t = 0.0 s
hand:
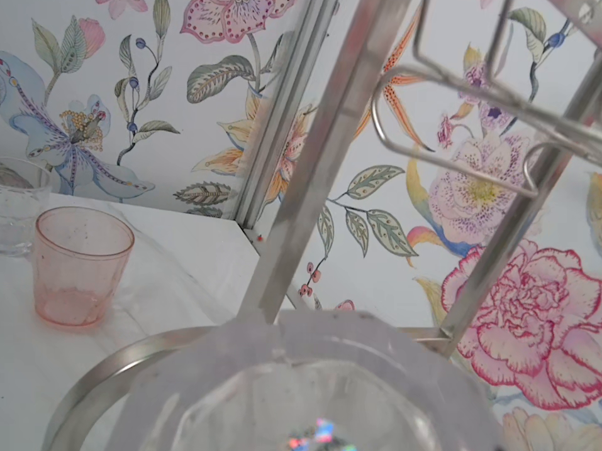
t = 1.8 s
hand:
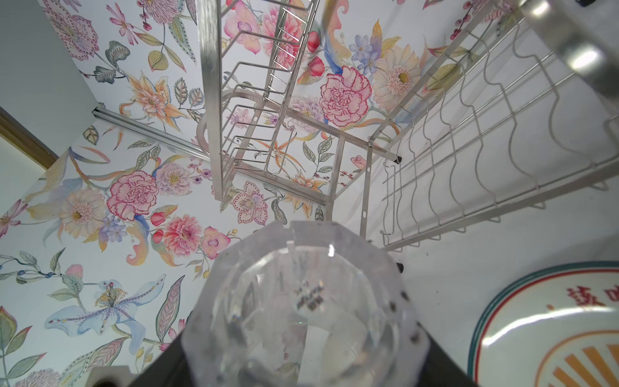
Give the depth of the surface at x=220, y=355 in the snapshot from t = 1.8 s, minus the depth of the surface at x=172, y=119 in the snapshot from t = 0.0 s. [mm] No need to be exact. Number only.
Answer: -558
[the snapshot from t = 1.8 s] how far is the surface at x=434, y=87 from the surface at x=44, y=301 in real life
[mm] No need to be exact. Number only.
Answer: 1089
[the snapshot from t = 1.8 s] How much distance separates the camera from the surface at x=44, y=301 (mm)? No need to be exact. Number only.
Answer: 575
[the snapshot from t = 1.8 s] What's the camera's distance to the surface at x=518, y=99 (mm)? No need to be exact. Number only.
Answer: 276
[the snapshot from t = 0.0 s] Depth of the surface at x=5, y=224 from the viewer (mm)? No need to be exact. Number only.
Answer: 389
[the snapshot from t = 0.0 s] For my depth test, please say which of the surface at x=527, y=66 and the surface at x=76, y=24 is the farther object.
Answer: surface at x=76, y=24
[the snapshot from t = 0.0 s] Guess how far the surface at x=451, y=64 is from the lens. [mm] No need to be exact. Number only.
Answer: 459
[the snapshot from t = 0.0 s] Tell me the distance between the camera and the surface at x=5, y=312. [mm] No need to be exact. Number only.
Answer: 345
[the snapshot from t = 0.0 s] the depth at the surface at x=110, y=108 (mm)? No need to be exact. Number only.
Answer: 574
